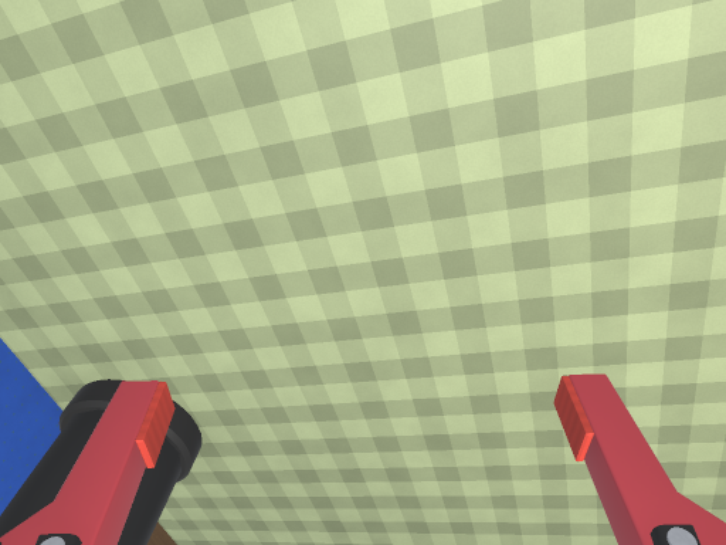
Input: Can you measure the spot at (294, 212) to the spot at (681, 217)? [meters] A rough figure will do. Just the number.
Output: 0.16
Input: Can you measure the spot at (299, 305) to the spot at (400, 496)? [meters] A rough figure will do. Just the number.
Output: 0.17
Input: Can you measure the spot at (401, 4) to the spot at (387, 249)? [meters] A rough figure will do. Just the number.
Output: 0.10
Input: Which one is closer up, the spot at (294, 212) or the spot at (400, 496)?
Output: spot at (294, 212)
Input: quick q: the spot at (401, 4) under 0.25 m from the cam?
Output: Yes
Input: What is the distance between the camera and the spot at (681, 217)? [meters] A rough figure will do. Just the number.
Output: 0.21
